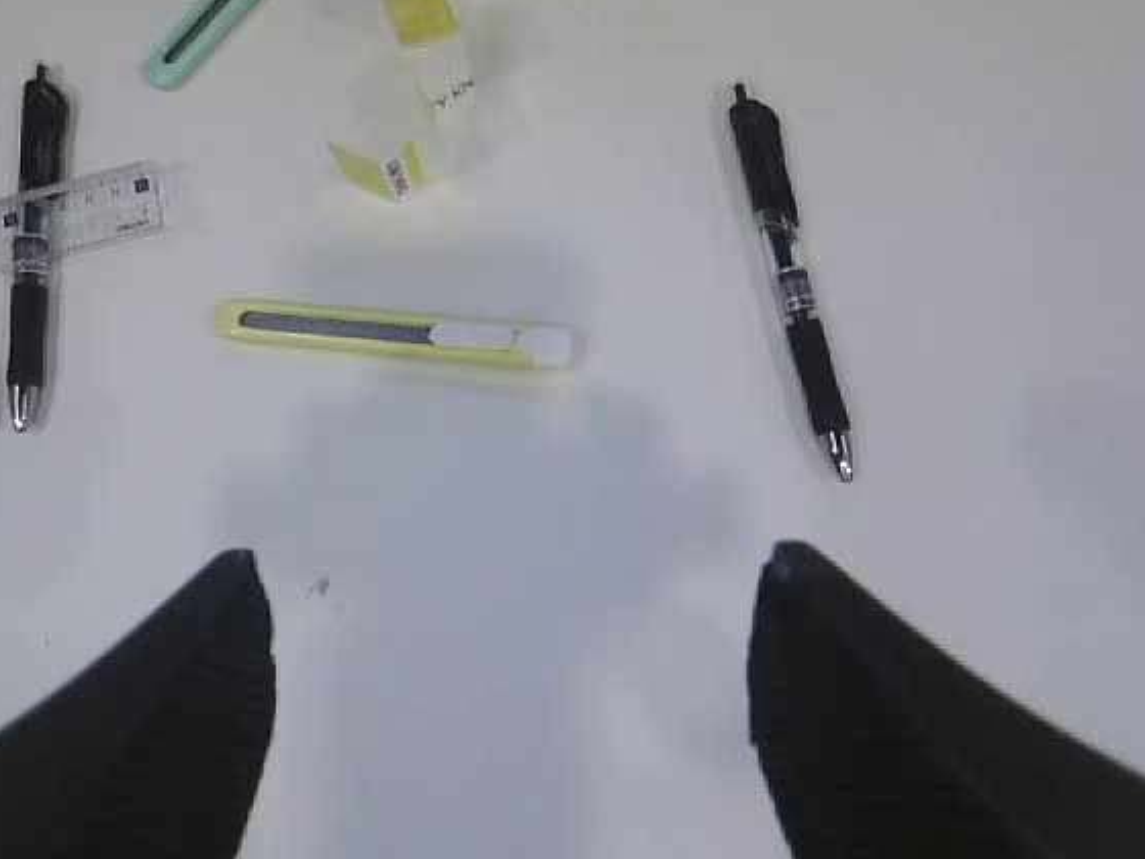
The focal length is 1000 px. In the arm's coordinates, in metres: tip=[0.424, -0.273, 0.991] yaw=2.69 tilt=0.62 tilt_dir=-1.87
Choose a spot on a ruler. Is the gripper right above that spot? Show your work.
Ruler: pixel (7, 230)
Where the gripper would land: (562, 563)
Error right in the image ≈ -0.201 m
Error up in the image ≈ 0.123 m
Image right, in the arm's axes = (cos(yaw), sin(yaw)) = (cos(2.69), sin(2.69)) = (-0.900, 0.436)
Image up, in the arm's axes = (-sin(yaw), cos(yaw)) = (-0.436, -0.900)
Move = error right · image right + error up · image up = -0.201 · (-0.900, 0.436) + 0.123 · (-0.436, -0.900) = (0.127, -0.198) m
Goal = tip + move = (0.424, -0.273) + (0.127, -0.198) = (0.551, -0.471) m
Length of the move = √(0.127² + (-0.198)²) = 0.235 m
Lined up (within 0.02 m)? 0.235 ≥ 0.02, so no
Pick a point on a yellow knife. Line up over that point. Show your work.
Yellow knife: pixel (397, 338)
Where the gripper would land: (562, 563)
Error right in the image ≈ -0.055 m
Error up in the image ≈ 0.077 m
Image right, in the arm's axes = (cos(yaw), sin(yaw)) = (cos(2.69), sin(2.69)) = (-0.900, 0.436)
Image up, in the arm's axes = (-sin(yaw), cos(yaw)) = (-0.436, -0.900)
Move = error right · image right + error up · image up = -0.055 · (-0.900, 0.436) + 0.077 · (-0.436, -0.900) = (0.016, -0.093) m
Goal = tip + move = (0.424, -0.273) + (0.016, -0.093) = (0.440, -0.366) m
Length of the move = √(0.016² + (-0.093)²) = 0.094 m
Lined up before moving (within 0.02 m)? 0.094 ≥ 0.02, so no
